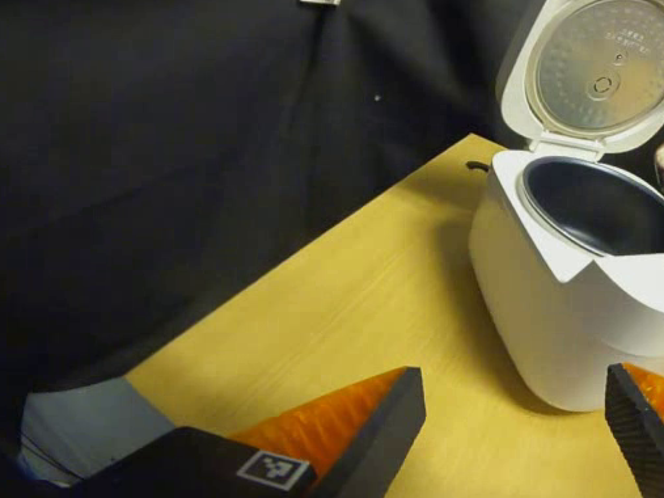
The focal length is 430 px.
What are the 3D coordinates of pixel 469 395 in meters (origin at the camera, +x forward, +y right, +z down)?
(0.333, 0.106, 0.147)

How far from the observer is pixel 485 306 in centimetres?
41.7

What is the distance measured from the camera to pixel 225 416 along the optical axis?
30.4 centimetres

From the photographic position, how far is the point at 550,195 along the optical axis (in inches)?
16.04

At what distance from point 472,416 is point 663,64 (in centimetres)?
46.2

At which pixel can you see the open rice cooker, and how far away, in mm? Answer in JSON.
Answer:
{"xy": [588, 281], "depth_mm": 225}

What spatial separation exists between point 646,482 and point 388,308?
332mm

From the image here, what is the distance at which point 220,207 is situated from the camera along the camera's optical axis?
0.86 metres

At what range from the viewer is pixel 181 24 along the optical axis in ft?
1.85

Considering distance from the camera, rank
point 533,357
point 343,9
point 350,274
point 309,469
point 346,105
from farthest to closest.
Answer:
point 346,105, point 343,9, point 350,274, point 533,357, point 309,469

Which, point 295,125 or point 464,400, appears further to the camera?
point 295,125

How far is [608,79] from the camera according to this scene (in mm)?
338

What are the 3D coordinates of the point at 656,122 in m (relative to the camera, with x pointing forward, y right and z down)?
(0.368, 0.381, -0.171)

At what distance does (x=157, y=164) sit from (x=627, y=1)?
73.6 centimetres

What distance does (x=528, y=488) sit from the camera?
25.9 cm

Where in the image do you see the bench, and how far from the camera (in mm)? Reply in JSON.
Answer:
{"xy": [366, 294], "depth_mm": 421}

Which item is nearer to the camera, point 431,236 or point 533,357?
point 533,357

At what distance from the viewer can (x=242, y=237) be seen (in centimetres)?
95.3

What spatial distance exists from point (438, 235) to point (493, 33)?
48.4 centimetres
